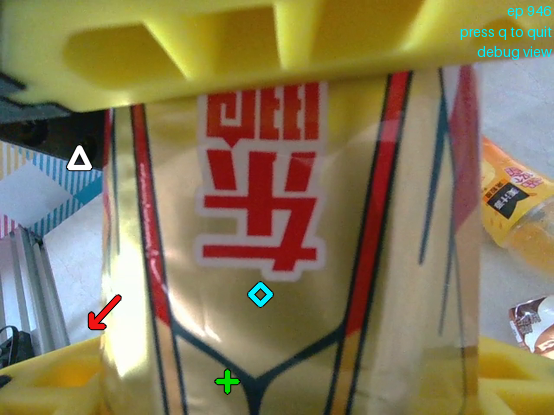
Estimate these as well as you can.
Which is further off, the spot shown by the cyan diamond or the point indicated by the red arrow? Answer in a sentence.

I think the point indicated by the red arrow.

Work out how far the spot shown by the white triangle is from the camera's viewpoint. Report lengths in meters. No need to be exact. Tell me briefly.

Close to 0.08 metres.

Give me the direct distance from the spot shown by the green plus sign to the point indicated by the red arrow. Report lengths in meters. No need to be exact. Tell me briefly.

Around 0.39 metres, point to point.

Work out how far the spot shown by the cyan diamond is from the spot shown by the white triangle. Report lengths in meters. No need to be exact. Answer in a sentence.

I get 0.06 metres.

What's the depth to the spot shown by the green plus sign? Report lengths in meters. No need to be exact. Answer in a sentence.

It's about 0.06 metres away.

